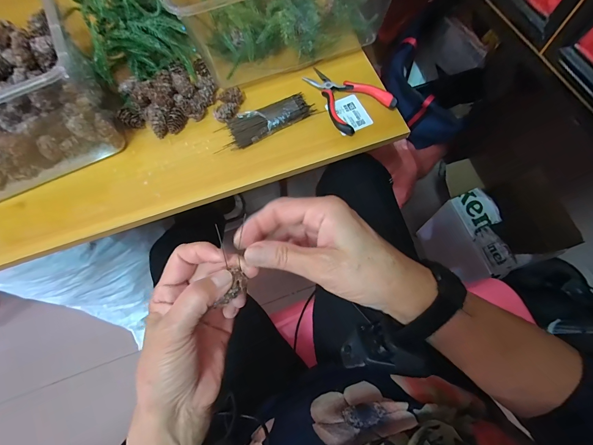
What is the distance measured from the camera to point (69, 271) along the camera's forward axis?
0.579 meters

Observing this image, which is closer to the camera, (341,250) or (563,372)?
(341,250)

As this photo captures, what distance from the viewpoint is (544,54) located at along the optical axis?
26.0 centimetres

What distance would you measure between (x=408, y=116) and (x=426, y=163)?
194 millimetres

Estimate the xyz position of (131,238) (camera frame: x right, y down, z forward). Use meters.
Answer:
(-0.373, 0.035, 0.667)

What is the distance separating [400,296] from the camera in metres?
0.195

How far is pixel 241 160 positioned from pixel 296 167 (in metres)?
0.078

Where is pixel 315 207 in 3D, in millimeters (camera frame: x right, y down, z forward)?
(14, -11, 210)

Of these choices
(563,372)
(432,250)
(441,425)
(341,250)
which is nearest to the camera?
(341,250)

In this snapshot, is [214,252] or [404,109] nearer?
[214,252]

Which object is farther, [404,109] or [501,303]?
[404,109]

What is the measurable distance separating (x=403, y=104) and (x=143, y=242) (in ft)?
2.201

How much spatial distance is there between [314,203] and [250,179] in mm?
228

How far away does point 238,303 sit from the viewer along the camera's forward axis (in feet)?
0.752

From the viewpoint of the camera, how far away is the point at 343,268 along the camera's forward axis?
0.194 m

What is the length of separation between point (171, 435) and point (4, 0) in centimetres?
84.7

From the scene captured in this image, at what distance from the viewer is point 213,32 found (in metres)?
0.457

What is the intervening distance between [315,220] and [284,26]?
328 millimetres

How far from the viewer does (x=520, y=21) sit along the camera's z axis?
27.2 cm

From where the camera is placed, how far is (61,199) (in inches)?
16.30

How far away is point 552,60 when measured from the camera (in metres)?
0.255

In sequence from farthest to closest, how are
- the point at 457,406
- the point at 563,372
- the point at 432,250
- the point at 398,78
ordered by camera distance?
the point at 432,250, the point at 398,78, the point at 457,406, the point at 563,372

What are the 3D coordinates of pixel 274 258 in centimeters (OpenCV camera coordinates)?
(-1.6, 2.6, 21.2)
